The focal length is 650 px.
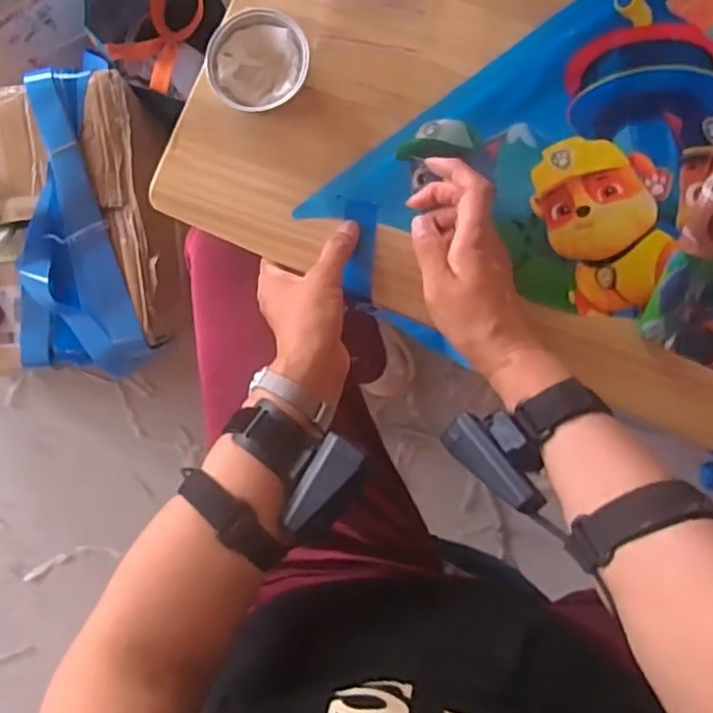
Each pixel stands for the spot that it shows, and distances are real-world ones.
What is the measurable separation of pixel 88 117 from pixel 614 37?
560 mm

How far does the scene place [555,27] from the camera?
535 millimetres

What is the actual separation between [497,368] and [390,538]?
234 mm

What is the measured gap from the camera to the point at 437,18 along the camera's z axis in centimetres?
52.9

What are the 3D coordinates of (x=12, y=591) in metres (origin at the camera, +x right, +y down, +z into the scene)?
(-0.608, 0.410, 1.113)

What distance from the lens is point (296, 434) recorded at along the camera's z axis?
0.448m

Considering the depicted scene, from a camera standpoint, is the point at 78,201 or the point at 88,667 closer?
the point at 88,667

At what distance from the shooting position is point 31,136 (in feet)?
2.339

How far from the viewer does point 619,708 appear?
0.437 metres

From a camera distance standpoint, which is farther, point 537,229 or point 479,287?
point 537,229

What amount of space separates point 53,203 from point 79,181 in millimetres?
41

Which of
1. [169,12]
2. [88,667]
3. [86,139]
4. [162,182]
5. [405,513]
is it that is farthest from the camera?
[169,12]

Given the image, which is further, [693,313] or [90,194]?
[90,194]

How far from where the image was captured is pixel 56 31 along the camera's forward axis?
819mm

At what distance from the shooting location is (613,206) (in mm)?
552

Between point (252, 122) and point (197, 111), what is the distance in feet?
0.163

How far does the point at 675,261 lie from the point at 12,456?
3.416 ft

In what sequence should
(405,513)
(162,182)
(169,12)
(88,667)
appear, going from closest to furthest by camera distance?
1. (88,667)
2. (162,182)
3. (405,513)
4. (169,12)

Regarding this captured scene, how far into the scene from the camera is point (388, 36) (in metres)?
0.528

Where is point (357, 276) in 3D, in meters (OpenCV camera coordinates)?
(-0.002, -0.071, 0.550)

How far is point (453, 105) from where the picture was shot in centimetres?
53.4

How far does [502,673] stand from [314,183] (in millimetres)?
368

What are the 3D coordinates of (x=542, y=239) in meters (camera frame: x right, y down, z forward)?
(0.147, -0.099, 0.549)
